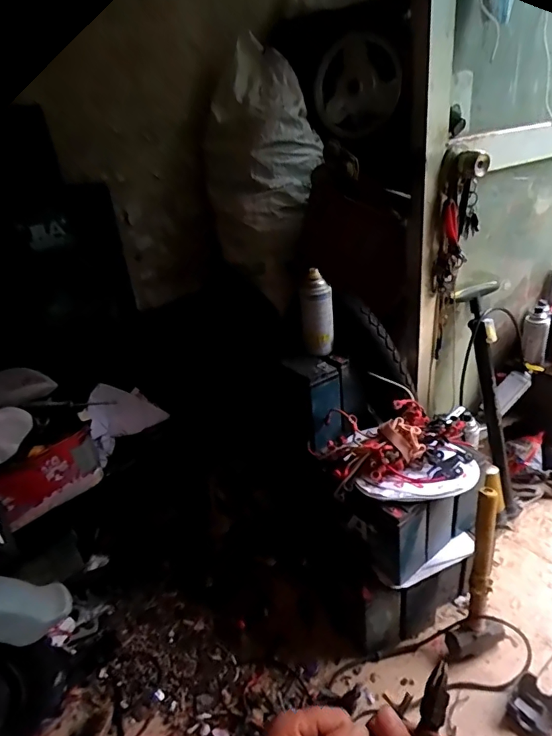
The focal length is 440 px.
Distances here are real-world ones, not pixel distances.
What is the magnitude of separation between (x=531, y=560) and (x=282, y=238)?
1042 mm

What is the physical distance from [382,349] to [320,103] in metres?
0.916

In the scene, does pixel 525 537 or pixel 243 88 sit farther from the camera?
pixel 243 88

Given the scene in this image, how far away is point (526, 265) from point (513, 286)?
0.209 ft

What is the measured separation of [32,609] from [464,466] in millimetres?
758

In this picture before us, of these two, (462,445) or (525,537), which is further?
(525,537)

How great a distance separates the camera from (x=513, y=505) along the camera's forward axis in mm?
1128

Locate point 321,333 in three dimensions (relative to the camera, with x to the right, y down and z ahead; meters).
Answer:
(0.093, -0.070, 0.908)

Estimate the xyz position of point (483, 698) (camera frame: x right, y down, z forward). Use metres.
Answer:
(0.368, 0.587, 0.789)

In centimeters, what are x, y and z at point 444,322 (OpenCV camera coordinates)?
(39.0, -10.7, 103.0)

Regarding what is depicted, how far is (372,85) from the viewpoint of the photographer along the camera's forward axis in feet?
4.310

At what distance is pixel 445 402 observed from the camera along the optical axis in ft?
3.759

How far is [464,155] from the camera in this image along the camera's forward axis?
2.827 ft

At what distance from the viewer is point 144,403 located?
125.1cm

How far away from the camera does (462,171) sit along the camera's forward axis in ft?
2.786

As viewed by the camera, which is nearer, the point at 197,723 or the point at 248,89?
the point at 197,723

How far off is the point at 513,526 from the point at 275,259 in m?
0.963

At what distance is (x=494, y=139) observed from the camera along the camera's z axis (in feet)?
3.144

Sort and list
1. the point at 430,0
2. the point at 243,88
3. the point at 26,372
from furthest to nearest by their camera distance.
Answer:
the point at 243,88
the point at 26,372
the point at 430,0

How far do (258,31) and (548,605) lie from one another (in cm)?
183.6

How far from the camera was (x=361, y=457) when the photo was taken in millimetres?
832

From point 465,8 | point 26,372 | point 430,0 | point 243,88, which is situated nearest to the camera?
point 430,0

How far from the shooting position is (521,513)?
3.786 feet
